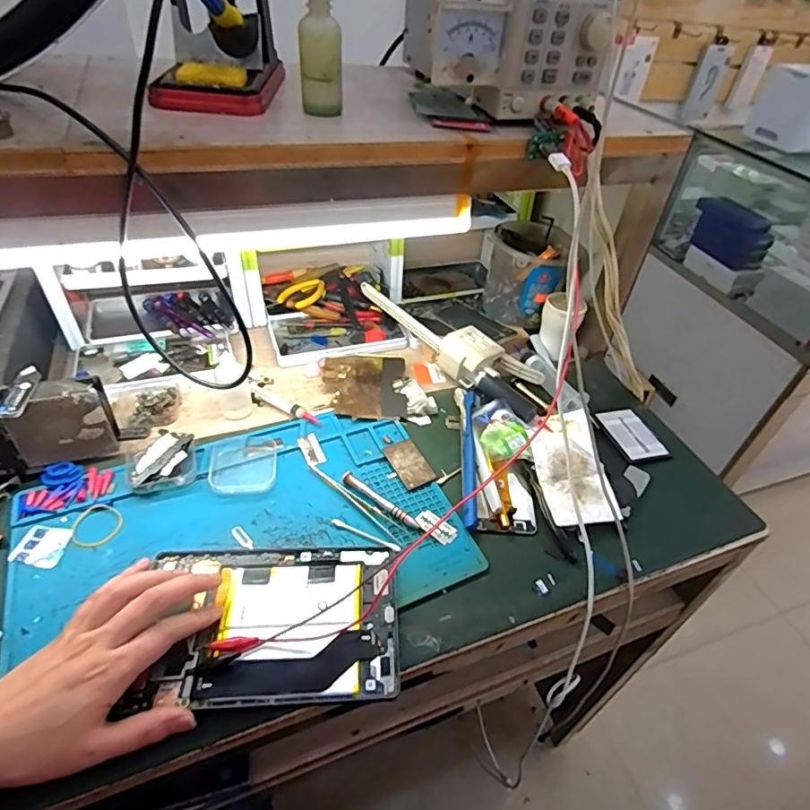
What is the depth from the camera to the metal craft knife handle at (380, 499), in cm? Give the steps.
Edge pixels: (343, 475), (419, 529)
Physical size parallel to the image plane ≈ 9.3 cm
Apparent size = √((419 − 343)² + (529 − 475)²) = 93 px
Focal length ≈ 510 px
Distance = focal length × physical size / apparent size = 510 × 9.3 / 93 = 51.0 cm
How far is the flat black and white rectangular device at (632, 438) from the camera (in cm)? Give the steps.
Edge pixels: (596, 414), (668, 456)
Physical size parallel to the image plane ≈ 10.1 cm
Apparent size = √((668 − 596)² + (456 − 414)²) = 83 px
Distance = focal length × physical size / apparent size = 510 × 10.1 / 83 = 62.1 cm
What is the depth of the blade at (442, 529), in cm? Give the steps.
Edge pixels: (418, 514), (454, 540)
Physical size parallel to the image plane ≈ 4.4 cm
Apparent size = √((454 − 418)² + (540 − 514)²) = 44 px
Distance = focal length × physical size / apparent size = 510 × 4.4 / 44 = 51.0 cm
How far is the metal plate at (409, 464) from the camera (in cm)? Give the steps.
Edge pixels: (394, 443), (423, 486)
Physical size parallel to the image plane ≈ 5.6 cm
Apparent size = √((423 − 394)² + (486 − 443)²) = 52 px
Distance = focal length × physical size / apparent size = 510 × 5.6 / 52 = 54.9 cm
